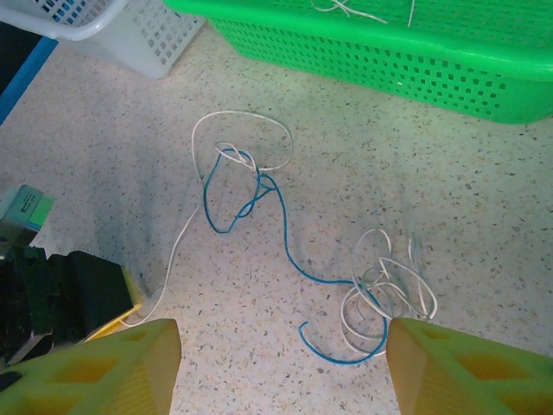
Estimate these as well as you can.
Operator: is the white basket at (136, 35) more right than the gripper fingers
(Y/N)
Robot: N.
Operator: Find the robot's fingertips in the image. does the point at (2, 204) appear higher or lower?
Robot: Higher.
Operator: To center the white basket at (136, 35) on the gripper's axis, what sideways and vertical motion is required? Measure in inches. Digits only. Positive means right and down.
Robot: [-5.6, -3.2]
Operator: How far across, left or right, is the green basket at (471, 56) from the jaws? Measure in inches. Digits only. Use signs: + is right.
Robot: 3.6
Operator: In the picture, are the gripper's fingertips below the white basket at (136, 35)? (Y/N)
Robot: Y.
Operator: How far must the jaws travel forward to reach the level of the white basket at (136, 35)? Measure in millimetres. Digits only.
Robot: 304
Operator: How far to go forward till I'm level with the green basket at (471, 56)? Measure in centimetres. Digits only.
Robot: 11.2
